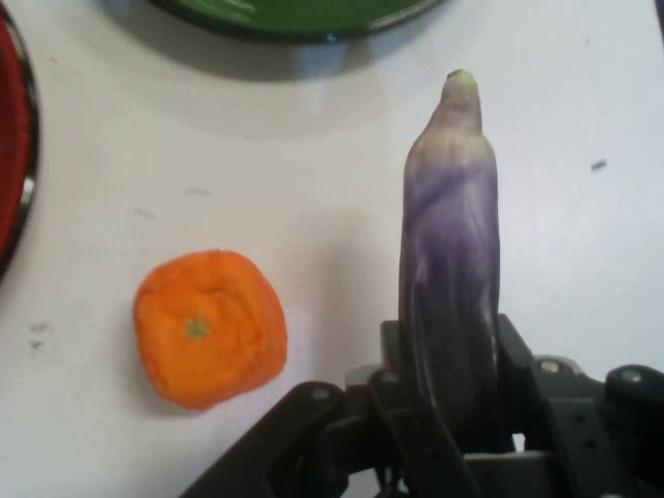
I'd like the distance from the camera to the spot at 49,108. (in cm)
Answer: 30
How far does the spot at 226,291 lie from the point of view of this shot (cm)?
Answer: 24
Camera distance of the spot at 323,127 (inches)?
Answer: 12
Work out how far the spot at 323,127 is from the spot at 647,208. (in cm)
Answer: 17
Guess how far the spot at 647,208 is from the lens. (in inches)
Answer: 12
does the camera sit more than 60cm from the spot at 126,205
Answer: No.
